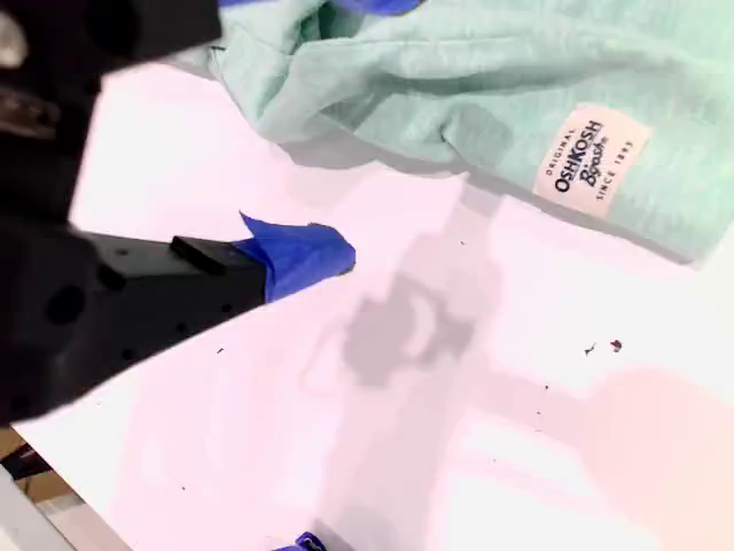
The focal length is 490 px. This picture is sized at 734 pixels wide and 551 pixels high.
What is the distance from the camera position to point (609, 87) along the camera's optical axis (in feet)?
0.442

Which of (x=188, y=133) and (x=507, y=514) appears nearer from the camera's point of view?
(x=507, y=514)

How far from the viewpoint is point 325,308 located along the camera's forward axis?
0.198m

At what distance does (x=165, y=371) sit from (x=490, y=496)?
7.18 inches

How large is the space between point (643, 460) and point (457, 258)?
0.269 ft

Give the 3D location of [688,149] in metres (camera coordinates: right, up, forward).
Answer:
(0.074, 0.032, 0.126)

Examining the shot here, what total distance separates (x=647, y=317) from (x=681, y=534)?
2.61 inches

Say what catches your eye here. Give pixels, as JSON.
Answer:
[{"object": "small brand label", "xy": [591, 155]}]

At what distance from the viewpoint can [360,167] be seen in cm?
18.4

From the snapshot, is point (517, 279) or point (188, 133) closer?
point (517, 279)

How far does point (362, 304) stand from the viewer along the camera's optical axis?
0.187 meters

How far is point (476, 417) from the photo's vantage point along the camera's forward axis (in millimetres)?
165

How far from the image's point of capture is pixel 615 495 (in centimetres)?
14.6

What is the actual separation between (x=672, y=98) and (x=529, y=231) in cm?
5.1

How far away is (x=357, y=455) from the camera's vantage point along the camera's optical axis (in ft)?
0.649

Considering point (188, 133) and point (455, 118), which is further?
point (188, 133)

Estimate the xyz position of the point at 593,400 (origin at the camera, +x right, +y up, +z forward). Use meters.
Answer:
(0.058, -0.043, 0.144)

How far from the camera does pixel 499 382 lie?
0.159m
